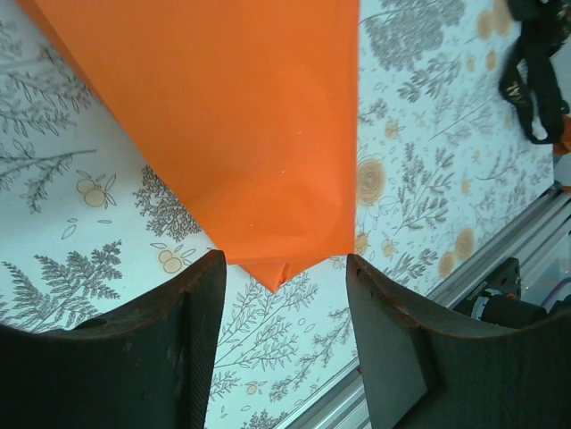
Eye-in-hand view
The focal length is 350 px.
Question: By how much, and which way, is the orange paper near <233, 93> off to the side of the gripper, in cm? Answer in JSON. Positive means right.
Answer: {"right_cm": -2.9}

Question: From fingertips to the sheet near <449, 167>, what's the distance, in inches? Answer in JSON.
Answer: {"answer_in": 11.5}

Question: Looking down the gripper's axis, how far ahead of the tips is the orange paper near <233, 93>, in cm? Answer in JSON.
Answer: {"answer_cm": 9.2}

